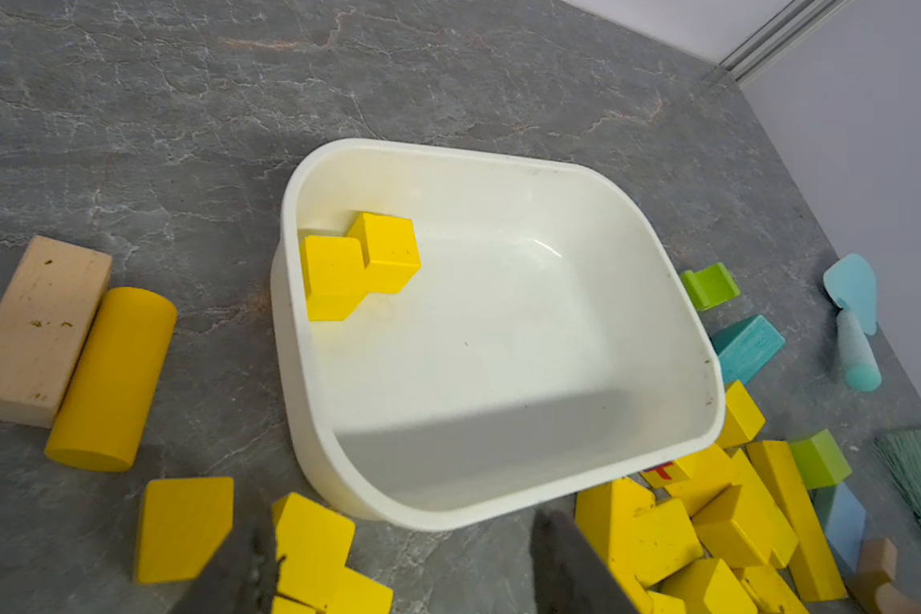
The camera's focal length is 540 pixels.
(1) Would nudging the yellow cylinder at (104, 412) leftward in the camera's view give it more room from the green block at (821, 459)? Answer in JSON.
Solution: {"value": "yes"}
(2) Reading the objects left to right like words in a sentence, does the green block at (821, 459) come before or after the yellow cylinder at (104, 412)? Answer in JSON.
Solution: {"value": "after"}
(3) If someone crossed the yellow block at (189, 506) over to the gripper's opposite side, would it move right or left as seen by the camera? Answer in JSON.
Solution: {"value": "right"}
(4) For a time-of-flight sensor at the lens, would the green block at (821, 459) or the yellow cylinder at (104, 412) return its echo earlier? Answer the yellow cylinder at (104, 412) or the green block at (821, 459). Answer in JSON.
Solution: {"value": "the yellow cylinder"}
